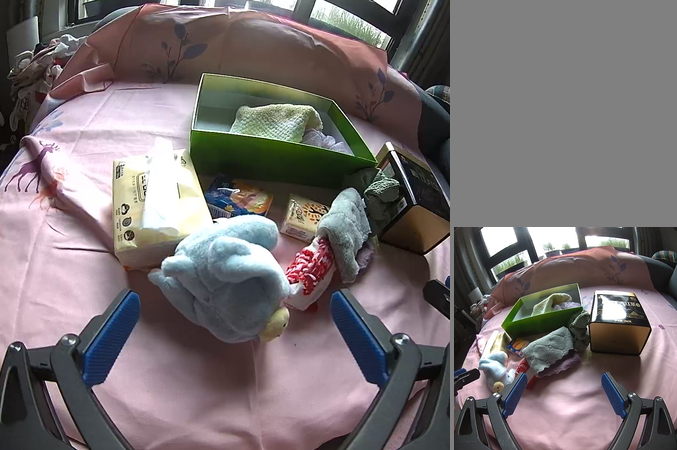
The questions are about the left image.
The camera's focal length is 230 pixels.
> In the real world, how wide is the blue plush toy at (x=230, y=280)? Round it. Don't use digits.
ten centimetres
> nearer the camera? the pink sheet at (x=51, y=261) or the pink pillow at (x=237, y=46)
the pink sheet
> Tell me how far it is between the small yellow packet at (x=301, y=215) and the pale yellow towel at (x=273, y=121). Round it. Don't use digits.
eighteen centimetres
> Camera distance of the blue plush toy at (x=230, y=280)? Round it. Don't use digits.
fourteen centimetres
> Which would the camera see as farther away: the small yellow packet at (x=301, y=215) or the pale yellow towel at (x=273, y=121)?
the pale yellow towel
